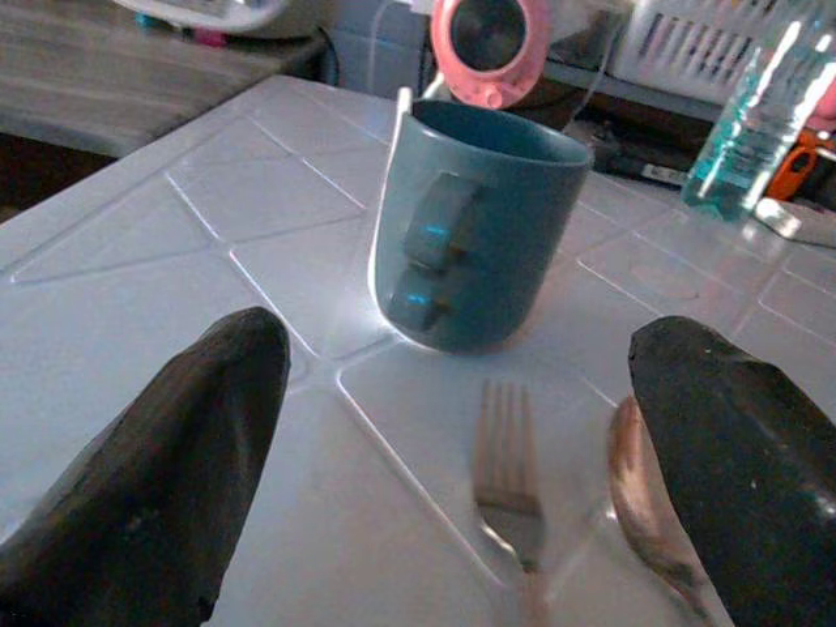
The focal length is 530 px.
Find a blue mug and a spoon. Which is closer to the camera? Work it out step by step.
Blue mug: at (477, 224), depth: about 18.7 cm
Spoon: at (647, 503), depth: about 16.1 cm
Compare the depths: 16.1 < 18.7
Answer: spoon
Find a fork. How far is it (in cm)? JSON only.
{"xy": [511, 477], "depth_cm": 17.4}
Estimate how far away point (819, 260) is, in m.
0.479
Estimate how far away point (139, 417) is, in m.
0.064
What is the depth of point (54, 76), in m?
0.422
